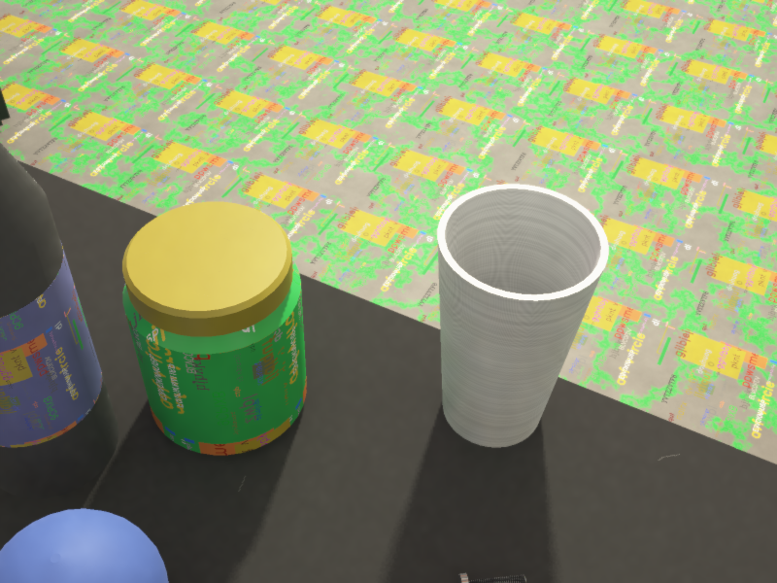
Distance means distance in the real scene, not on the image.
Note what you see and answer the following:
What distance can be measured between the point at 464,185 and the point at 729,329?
56.5 cm

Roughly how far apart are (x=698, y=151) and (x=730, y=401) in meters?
0.658

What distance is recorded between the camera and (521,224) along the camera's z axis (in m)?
0.398

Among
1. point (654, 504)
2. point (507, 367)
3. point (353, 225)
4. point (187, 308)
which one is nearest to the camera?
point (187, 308)

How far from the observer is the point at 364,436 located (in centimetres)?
43.0

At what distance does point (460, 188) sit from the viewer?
1777 millimetres

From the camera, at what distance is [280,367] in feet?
1.282

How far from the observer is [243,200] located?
5.680 feet

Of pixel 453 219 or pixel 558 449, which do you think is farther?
pixel 558 449

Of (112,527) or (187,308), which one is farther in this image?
(187,308)

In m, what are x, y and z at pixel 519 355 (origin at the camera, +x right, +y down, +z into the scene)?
(0.053, 0.026, 0.369)

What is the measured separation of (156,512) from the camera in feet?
1.309

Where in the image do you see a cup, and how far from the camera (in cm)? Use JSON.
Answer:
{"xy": [506, 329], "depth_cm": 35.6}

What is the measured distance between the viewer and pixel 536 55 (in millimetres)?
2121

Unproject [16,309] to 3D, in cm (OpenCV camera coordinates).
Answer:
(-13.3, 0.6, 32.4)

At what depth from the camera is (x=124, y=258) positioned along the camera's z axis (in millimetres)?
371

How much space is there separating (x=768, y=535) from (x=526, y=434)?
0.113 meters

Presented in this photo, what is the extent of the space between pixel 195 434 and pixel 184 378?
0.132 ft
